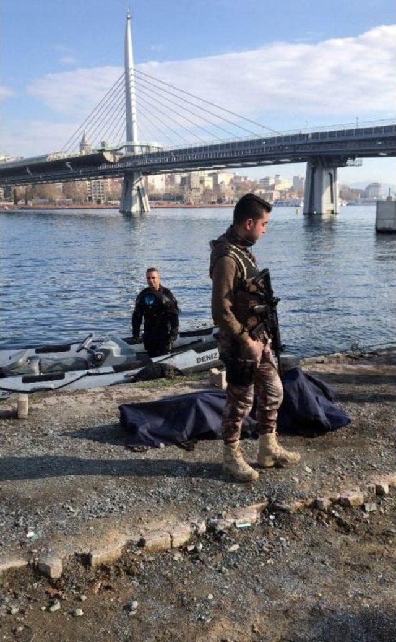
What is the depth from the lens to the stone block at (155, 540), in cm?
377.2
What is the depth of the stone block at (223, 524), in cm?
400.4
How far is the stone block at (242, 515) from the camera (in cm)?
411.3
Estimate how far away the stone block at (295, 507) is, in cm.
427.3
